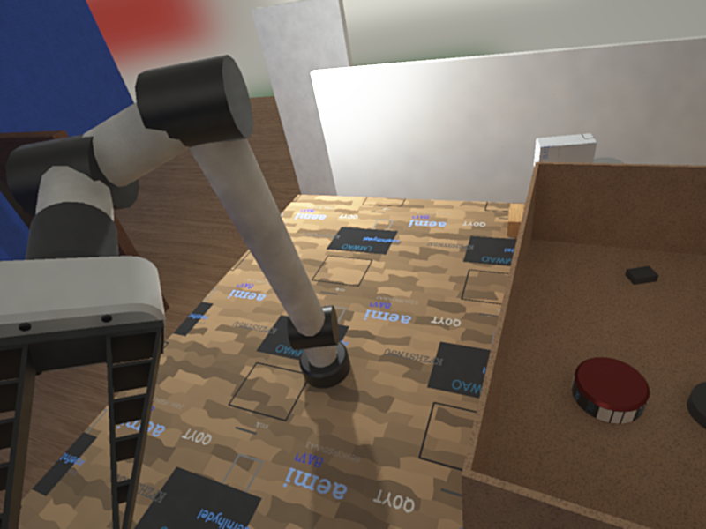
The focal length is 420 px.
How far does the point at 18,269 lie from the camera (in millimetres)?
220

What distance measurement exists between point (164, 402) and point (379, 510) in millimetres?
393

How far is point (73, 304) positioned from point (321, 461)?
440 mm

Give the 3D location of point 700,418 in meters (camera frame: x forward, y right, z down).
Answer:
(0.514, 0.423, 0.187)

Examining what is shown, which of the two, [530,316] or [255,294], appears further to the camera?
[255,294]

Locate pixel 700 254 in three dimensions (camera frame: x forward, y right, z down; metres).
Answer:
(0.745, 0.613, -0.018)

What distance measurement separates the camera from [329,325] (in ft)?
1.96

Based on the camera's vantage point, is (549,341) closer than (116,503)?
No

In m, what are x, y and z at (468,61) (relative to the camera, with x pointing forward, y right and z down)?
(1.058, 0.289, -0.510)

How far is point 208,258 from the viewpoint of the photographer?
279.9cm

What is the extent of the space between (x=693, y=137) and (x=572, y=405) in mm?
814

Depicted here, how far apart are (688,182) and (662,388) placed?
34.7cm

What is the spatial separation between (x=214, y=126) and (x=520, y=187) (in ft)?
3.55

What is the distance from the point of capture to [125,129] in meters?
0.31

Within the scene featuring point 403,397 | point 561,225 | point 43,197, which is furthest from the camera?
point 561,225

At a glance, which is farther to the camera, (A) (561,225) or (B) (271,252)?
(A) (561,225)

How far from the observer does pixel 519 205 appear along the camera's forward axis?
90.2 cm

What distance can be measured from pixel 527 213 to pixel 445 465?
1.244 feet

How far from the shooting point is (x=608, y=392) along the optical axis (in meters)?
0.53

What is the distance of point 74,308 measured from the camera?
212 mm

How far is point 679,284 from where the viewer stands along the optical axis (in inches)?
27.57

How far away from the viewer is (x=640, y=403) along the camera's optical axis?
0.52m

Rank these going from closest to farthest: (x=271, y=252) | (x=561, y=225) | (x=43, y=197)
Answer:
(x=43, y=197), (x=271, y=252), (x=561, y=225)
